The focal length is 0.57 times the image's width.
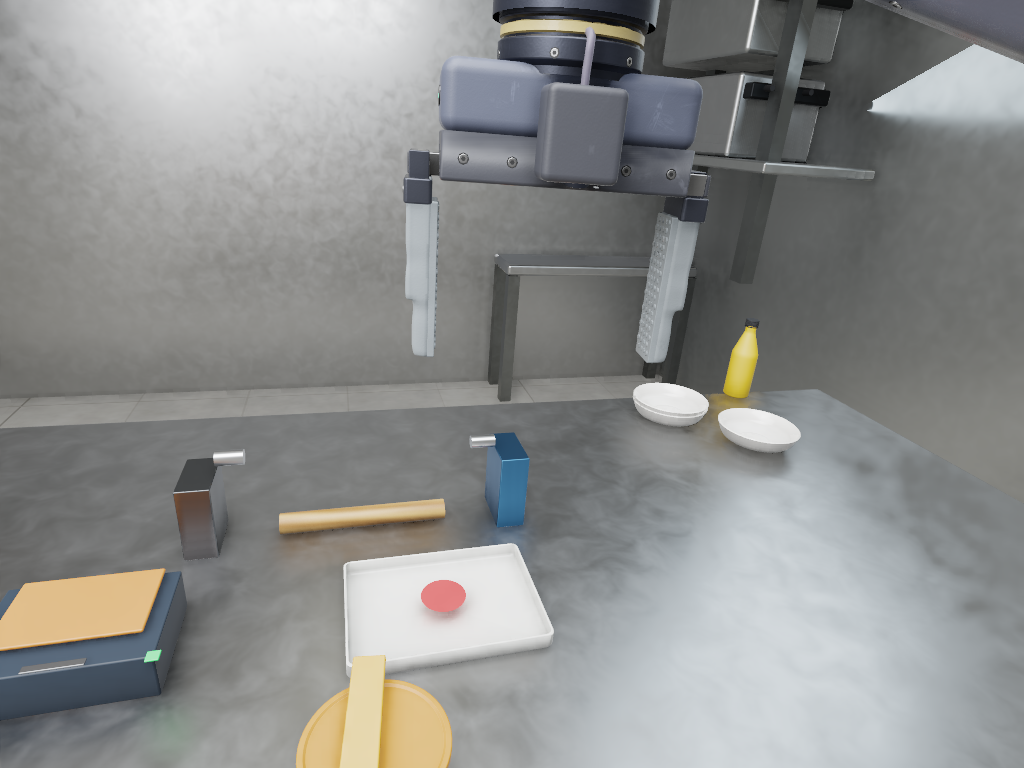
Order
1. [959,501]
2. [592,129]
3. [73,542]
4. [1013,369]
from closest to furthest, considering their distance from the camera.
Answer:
[592,129] < [73,542] < [959,501] < [1013,369]

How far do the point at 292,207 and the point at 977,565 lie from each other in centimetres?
292.2

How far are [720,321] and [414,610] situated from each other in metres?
2.887

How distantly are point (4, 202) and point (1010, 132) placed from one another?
12.481 feet

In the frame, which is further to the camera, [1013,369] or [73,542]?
[1013,369]

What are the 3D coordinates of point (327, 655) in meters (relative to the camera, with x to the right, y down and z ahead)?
(-0.193, 0.284, 0.627)

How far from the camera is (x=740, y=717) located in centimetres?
59.5

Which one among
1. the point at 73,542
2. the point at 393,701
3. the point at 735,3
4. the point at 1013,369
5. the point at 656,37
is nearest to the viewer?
the point at 393,701

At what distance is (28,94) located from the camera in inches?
97.97

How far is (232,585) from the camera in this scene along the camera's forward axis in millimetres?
710

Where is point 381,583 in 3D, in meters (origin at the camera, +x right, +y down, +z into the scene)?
(-0.158, 0.242, 0.727)

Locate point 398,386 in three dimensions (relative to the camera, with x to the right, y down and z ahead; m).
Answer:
(-0.644, 0.014, 3.398)

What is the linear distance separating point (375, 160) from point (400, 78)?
39.0 cm

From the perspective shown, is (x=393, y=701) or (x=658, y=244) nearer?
(x=658, y=244)

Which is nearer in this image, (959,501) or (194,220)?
(959,501)

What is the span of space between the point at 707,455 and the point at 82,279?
9.788 ft

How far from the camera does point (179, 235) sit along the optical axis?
2.839m

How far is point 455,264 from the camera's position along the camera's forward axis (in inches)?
127.77

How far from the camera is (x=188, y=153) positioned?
272.0 cm

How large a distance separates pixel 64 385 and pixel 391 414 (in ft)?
8.786

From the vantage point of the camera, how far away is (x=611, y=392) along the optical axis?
11.631ft

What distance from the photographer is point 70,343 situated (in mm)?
2896

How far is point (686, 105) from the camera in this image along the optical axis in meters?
0.254
